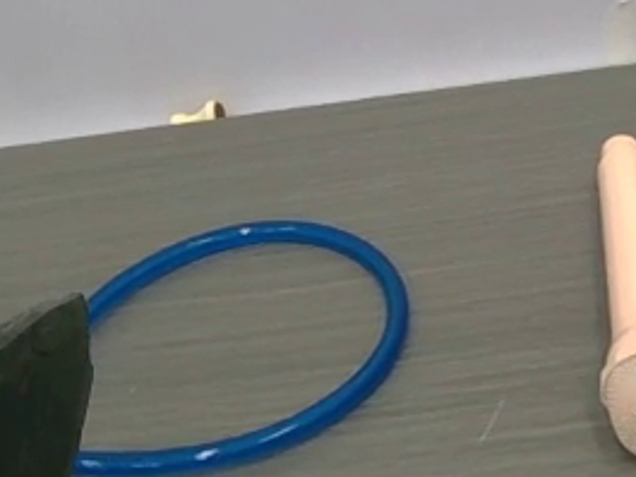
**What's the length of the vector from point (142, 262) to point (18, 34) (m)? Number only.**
0.237

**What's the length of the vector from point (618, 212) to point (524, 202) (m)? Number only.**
0.082

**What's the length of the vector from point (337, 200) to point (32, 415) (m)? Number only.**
0.535

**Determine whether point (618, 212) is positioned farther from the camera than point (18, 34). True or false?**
False.

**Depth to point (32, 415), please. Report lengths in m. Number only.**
0.131

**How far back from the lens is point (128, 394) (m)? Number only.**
0.557

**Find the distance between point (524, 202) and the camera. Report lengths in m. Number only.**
0.626

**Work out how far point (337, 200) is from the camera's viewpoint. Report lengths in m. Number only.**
0.662

